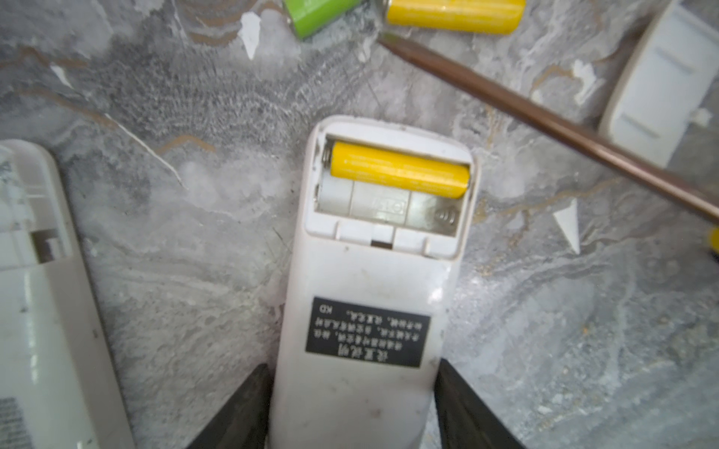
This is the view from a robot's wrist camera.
Please, the length of the yellow battery at 365,164? In centimetres, please.
Answer:
Around 4.3 cm
